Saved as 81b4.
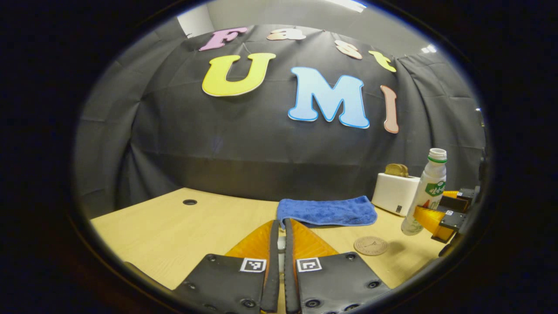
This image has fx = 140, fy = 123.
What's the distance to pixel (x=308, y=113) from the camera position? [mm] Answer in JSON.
{"estimate_mm": 565}
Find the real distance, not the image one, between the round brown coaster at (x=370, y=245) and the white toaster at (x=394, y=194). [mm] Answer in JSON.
{"estimate_mm": 316}
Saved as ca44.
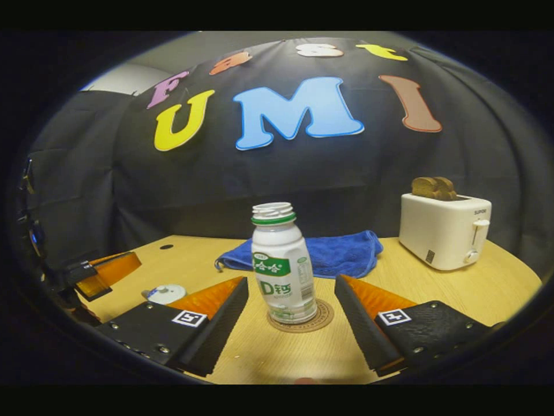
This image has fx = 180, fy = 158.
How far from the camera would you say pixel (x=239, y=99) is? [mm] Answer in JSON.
{"estimate_mm": 439}
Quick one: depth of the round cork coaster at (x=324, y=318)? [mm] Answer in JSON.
{"estimate_mm": 190}
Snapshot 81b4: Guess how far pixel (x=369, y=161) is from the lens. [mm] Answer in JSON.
{"estimate_mm": 587}
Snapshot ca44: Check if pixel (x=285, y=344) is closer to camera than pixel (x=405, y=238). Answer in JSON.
{"estimate": true}
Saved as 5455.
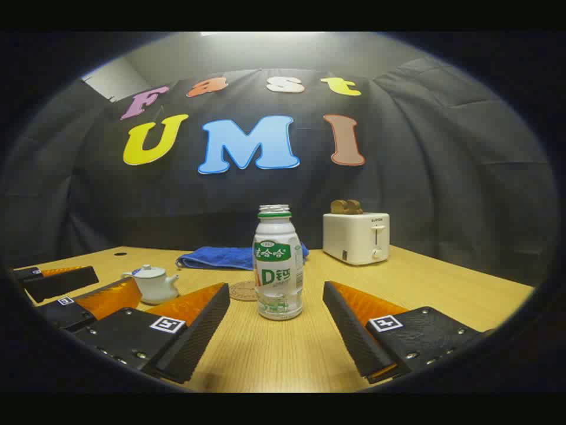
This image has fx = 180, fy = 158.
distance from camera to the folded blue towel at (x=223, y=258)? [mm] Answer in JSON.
{"estimate_mm": 446}
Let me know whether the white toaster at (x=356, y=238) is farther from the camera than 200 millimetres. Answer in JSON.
{"estimate": true}
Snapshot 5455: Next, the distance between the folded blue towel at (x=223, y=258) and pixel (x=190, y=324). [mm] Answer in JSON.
{"estimate_mm": 402}
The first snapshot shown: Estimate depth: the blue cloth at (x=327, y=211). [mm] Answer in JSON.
{"estimate_mm": 424}
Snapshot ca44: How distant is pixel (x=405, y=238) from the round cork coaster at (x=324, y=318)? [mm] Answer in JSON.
{"estimate_mm": 327}
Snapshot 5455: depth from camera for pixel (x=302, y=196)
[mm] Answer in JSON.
{"estimate_mm": 627}
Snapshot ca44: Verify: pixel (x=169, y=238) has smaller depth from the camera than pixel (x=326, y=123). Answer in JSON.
{"estimate": false}
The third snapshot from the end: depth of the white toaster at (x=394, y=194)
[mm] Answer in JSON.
{"estimate_mm": 422}
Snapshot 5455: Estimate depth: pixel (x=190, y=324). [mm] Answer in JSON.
{"estimate_mm": 66}
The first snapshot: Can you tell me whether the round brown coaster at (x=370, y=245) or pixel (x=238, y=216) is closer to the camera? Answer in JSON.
{"estimate": "round brown coaster at (x=370, y=245)"}
